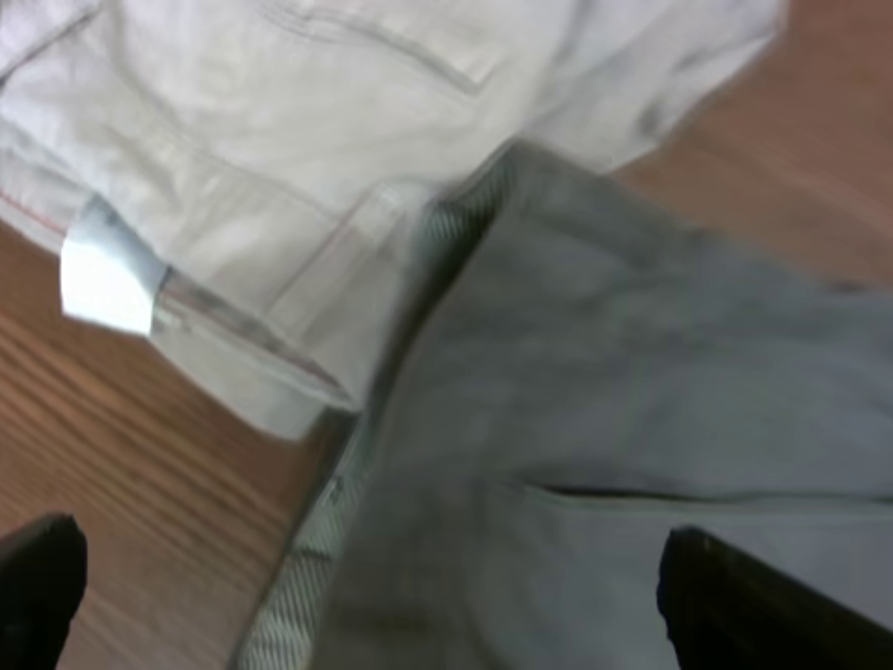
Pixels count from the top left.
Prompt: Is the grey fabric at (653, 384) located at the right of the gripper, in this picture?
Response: yep

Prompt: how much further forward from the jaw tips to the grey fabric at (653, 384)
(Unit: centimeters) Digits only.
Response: 12.5

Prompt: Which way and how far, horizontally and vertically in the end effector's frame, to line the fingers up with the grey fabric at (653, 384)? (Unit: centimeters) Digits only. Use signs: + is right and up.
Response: 10.5, -4.4

